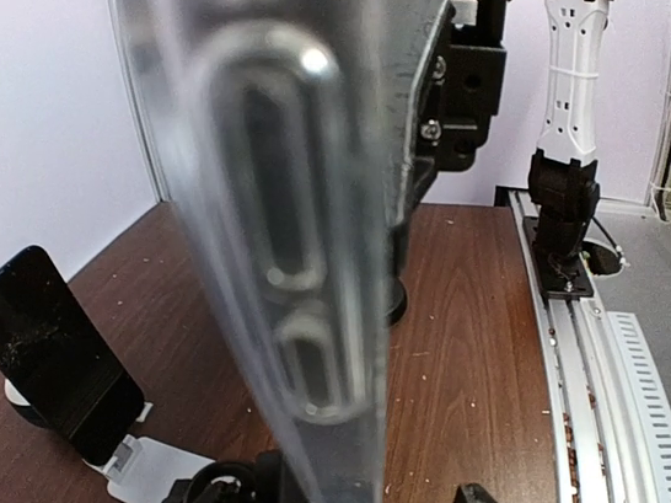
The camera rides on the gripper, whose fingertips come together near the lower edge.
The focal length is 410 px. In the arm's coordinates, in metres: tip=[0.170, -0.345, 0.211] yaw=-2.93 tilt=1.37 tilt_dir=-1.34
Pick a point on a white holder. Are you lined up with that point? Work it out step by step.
White holder: at (159, 477)
Where the gripper would land if lowered straight down: below the image
Offset right in the image ≈ -0.175 m
Offset up in the image ≈ 0.098 m
Image right, in the arm's axes = (cos(yaw), sin(yaw)) = (cos(-2.93), sin(-2.93)) = (-0.978, -0.210)
Image up, in the arm's axes = (-sin(yaw), cos(yaw)) = (0.210, -0.978)
Move = offset right × image right + offset up × image up = -0.175 × (-0.978, -0.210) + 0.098 × (0.210, -0.978) = (0.192, -0.059) m
Goal = tip + move = (0.170, -0.345) + (0.192, -0.059) = (0.362, -0.404) m
Distance to move = √(0.192² + (-0.059)²) = 0.201 m
Lined up (within 0.02 m)? 0.201 ≥ 0.02, so no
